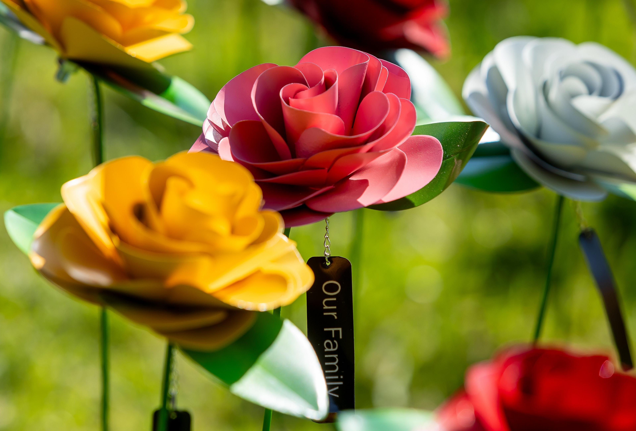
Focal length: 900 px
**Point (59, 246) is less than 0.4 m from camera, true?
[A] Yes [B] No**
A

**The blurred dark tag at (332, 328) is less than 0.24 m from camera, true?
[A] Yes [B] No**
B

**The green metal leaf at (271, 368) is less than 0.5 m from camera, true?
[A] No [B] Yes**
B

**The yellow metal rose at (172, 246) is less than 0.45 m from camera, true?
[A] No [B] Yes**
B

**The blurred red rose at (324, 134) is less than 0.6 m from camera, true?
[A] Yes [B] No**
A

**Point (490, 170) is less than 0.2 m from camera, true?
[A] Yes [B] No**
B

